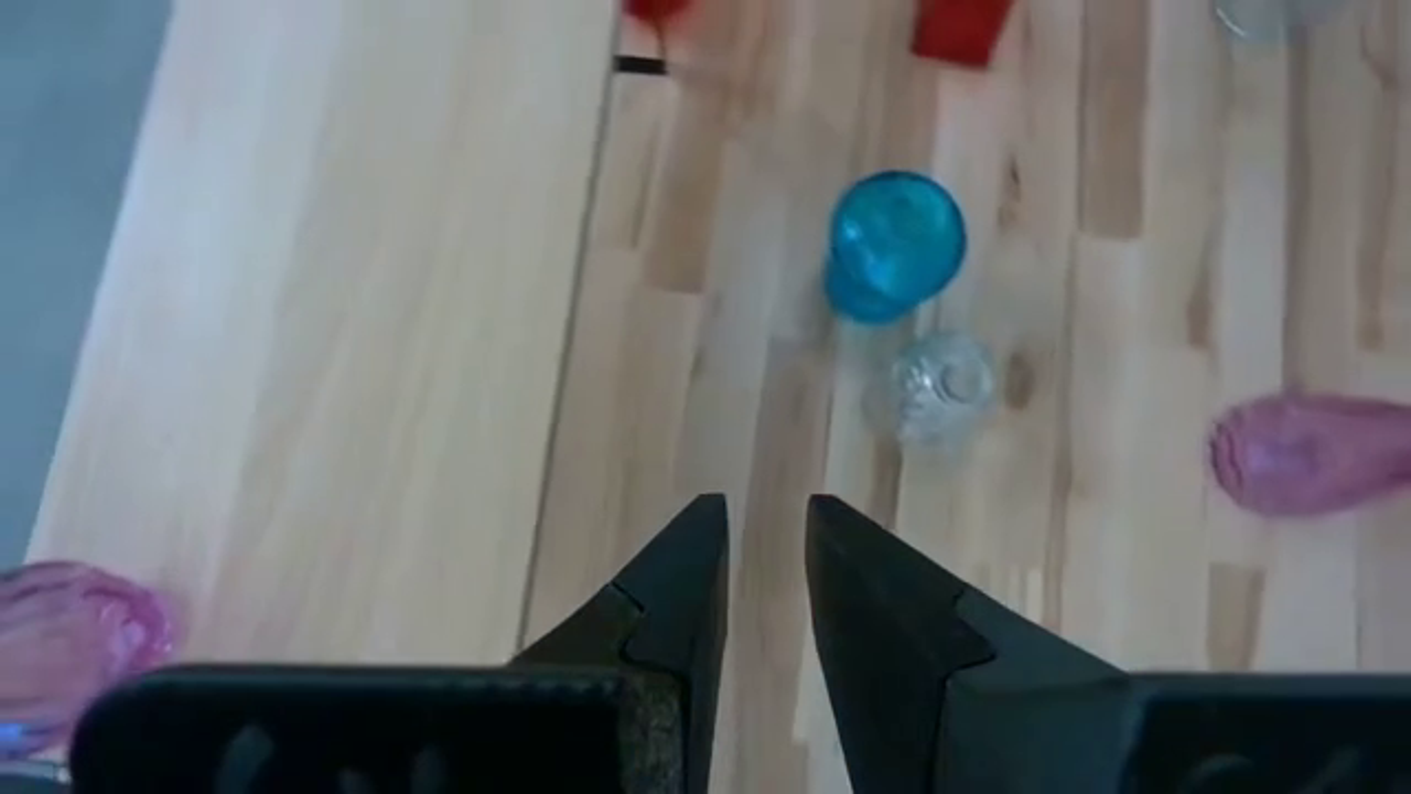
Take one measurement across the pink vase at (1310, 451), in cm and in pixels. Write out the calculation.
Actual size ≈ 6.6 cm
Endpoints: (1310, 395), (1310, 514)
Size in pixels = 514 - 395 = 119 px
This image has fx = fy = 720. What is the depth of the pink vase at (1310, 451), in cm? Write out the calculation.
Depth = focal length * actual size / size in pixels = 720 * 6.6 / 119 = 39.9 cm
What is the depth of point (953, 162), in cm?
45.2
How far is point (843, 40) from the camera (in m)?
0.467
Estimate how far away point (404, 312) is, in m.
0.289
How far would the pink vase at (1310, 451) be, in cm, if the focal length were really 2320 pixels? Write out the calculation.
Depth = focal length * actual size / size in pixels = 2320 * 6.6 / 119 = 128.7 cm
